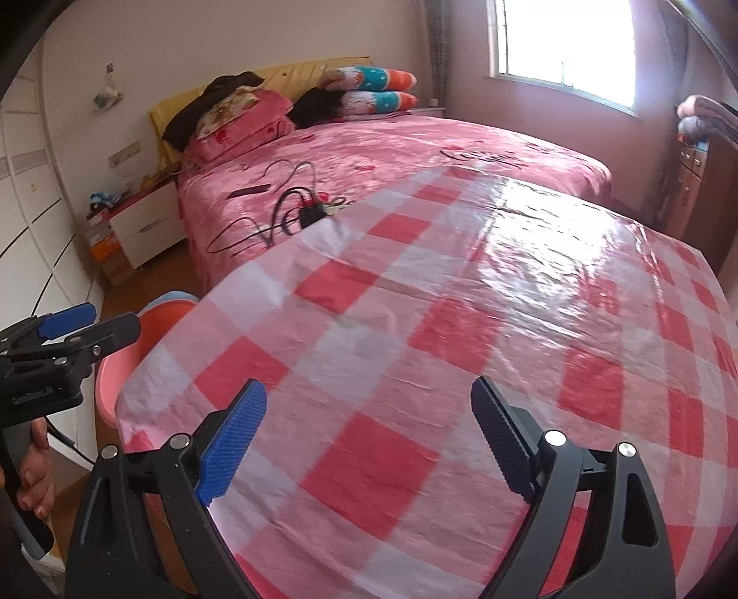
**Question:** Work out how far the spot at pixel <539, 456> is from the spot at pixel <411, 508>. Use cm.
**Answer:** 8.4 centimeters

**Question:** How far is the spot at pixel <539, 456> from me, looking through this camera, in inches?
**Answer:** 2.5 inches

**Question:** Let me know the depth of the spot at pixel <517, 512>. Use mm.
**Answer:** 103 millimeters

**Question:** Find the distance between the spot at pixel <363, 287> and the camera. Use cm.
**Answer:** 24.0 centimeters

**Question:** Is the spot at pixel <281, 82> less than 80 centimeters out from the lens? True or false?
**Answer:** False

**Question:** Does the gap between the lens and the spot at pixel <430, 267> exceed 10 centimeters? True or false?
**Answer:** True

